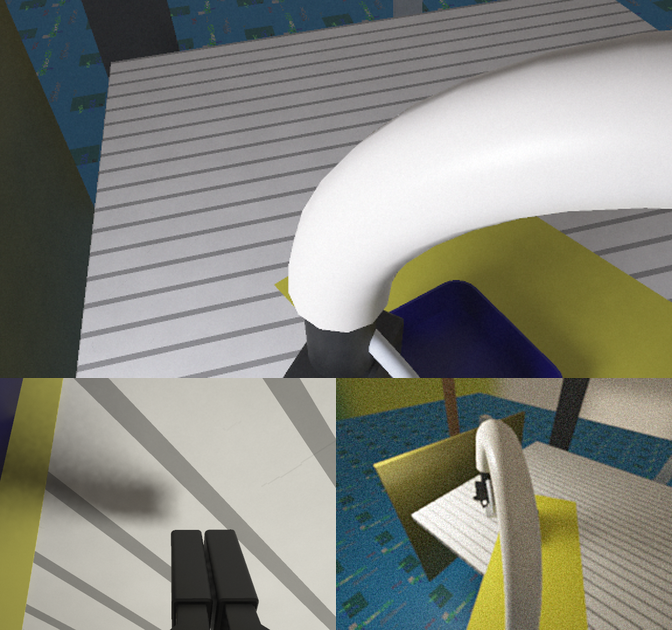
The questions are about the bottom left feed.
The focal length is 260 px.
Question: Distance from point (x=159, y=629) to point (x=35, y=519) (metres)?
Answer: Estimated: 0.097 m.

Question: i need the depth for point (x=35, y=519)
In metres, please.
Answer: The depth is 0.112 m.

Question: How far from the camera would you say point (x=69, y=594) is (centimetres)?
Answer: The camera is 14.2 cm from point (x=69, y=594).

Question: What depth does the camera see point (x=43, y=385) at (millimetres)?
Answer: About 81 mm.

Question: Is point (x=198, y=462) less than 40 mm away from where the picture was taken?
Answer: No

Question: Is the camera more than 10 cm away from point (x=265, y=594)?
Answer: Yes

